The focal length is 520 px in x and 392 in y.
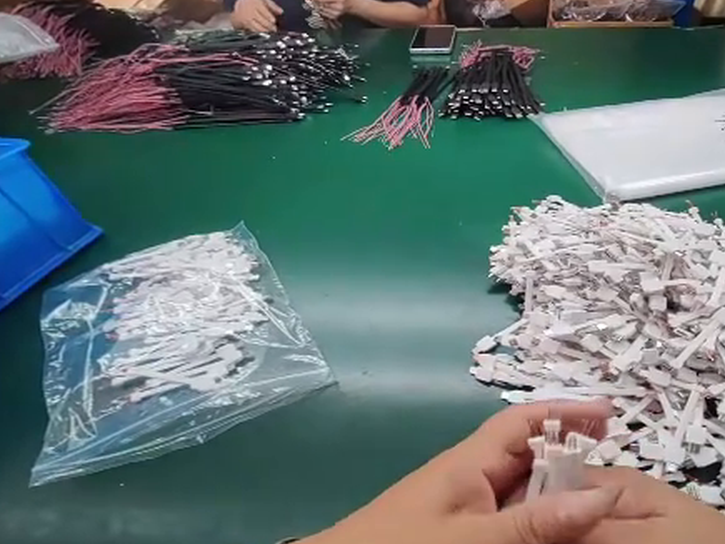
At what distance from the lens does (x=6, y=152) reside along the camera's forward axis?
50.1 centimetres

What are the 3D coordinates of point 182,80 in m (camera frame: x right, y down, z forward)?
(-0.244, -0.360, 0.788)

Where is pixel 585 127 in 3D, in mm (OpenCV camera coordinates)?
(277, -239, 593)

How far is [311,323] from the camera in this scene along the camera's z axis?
0.470 metres

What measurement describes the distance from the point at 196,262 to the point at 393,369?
0.749 ft

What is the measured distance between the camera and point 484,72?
71.8 cm

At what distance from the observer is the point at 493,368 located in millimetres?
366

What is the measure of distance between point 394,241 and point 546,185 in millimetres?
191

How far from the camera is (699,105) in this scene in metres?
0.598

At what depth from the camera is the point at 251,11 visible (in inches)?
39.85

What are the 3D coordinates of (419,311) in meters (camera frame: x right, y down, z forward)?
(0.052, 0.045, 0.449)

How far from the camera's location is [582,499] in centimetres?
18.7

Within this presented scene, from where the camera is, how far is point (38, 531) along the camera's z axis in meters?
0.361

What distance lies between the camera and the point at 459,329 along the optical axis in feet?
1.377
